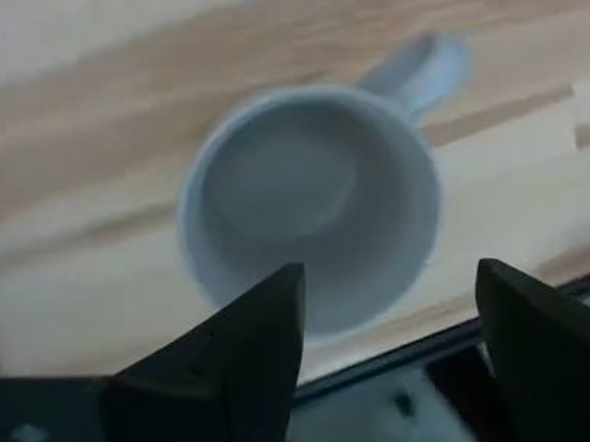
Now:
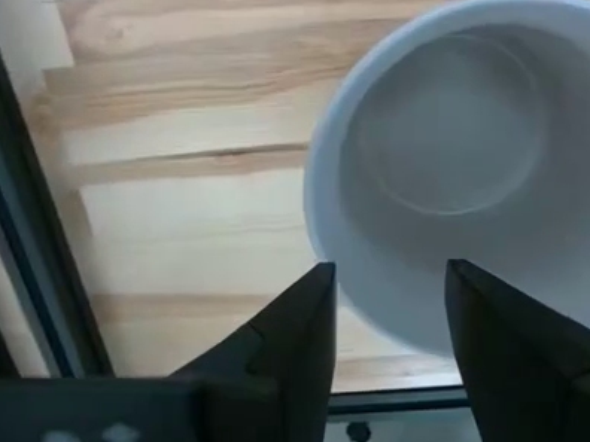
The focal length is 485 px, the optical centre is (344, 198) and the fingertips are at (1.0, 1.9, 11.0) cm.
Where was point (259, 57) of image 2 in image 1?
[114, 142]
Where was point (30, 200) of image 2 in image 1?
out of view
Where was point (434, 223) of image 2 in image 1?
[286, 245]
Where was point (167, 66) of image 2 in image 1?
[30, 162]
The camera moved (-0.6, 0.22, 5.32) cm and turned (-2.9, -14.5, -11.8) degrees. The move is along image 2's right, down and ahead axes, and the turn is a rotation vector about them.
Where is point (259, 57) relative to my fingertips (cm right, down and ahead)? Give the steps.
Same point in image 1: (114, 142)
Lens distortion: small
Corrected for the turn = (114, 142) rotated by (2.9, 14.5, 11.8) degrees = (266, 92)
Parallax in y = 92 - 57 = 35 px
Pixels from centre = 92 - 198 = -106 px
Depth = (focal length · move down - pixels from centre · move ahead) / parallax = (485 · 0.22 - (-106) · 5.32) / 35 = (106.7 - (-563.92)) / 35 = 670.62 / 35 = 19.2 cm
Right of the camera = (x - centre x) · depth / focal length = (259 - 344) · 19.2 / 485 = -3.4 cm
Down from the camera = (y - centre y) · depth / focal length = (57 - 198) · 19.2 / 485 = -5.6 cm
From the fingertips = (right, down, depth) - fingertips = (-3.4, -5.6, 19.2) - (1.0, 1.9, 11.0) = (-4.4, -7.5, 8.2) cm
Between the fingers? no
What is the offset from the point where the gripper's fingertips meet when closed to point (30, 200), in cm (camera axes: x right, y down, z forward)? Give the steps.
Same point in image 1: out of view, so can't triangulate
Depth ≈ 21.6 cm
Right of the camera ≈ -14.2 cm
Down from the camera ≈ 0.1 cm
From the fingertips = (right, down, depth) - fingertips = (-14.2, 0.1, 21.6) - (1.0, 1.9, 11.0) = (-15.2, -1.8, 10.6) cm
Between the fingers? no
